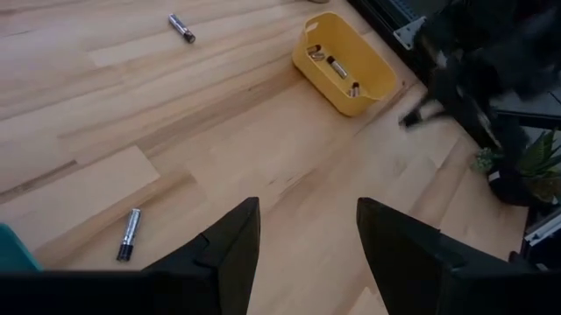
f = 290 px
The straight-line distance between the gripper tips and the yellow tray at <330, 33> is 42.2 cm.
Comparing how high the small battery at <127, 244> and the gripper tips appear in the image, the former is lower.
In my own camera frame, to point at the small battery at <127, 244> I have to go down.
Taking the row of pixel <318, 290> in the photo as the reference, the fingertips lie above it.
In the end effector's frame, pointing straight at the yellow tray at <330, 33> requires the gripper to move up.
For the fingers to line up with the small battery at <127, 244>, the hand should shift 13.9 cm to the left.
